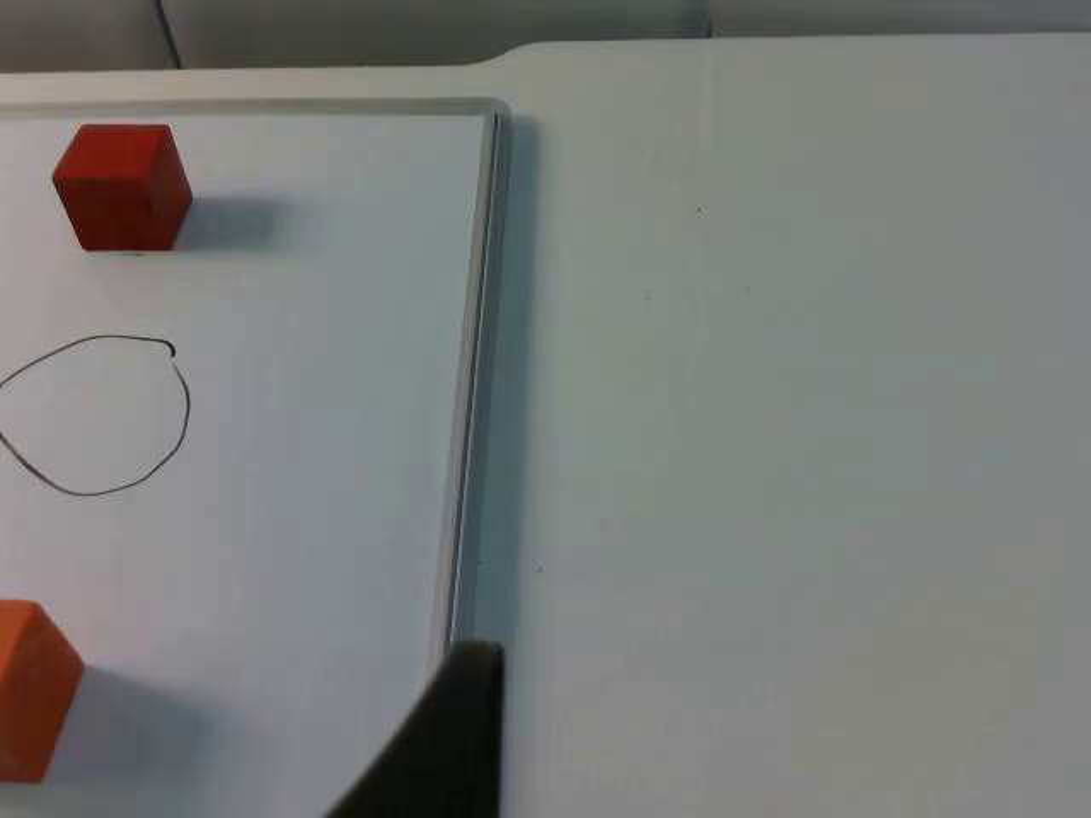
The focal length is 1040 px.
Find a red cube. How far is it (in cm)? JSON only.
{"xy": [120, 178], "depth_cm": 54.2}
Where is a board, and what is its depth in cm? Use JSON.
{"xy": [263, 600], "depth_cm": 43.4}
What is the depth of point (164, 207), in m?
0.571
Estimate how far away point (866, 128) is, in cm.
64.0
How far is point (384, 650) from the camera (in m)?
0.417
